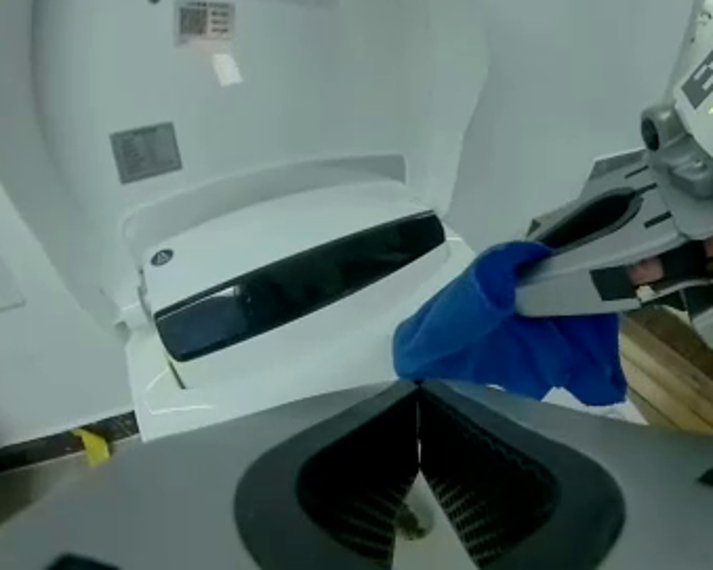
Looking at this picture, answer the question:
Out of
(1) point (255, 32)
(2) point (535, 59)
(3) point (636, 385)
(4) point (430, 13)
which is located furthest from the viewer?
(3) point (636, 385)

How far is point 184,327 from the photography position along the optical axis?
0.242 metres

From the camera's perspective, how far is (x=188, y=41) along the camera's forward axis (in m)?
0.200

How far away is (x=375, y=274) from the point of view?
1.023 feet

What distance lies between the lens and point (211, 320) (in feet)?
0.819

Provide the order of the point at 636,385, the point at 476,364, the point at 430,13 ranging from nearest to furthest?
the point at 476,364, the point at 430,13, the point at 636,385

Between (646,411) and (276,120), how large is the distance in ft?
3.027

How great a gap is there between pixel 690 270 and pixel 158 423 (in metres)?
0.338

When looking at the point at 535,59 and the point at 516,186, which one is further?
the point at 516,186

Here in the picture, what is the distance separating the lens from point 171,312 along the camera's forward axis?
0.240m

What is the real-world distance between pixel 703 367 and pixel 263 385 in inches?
42.72

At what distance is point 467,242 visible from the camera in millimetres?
842

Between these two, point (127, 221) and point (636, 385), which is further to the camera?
point (636, 385)

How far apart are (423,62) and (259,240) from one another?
27.6 cm

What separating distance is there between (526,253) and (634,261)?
5.7 cm

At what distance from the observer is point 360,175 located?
355 millimetres

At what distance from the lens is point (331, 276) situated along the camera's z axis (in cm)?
29.2

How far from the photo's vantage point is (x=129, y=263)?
254 mm

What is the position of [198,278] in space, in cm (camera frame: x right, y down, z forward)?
(-13.1, -0.2, 26.2)

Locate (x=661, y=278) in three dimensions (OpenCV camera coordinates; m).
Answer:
(0.132, 0.004, 0.102)

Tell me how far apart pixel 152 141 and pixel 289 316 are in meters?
0.179

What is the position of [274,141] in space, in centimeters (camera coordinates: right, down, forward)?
(-8.1, -13.1, 28.0)

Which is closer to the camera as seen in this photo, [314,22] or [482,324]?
[482,324]
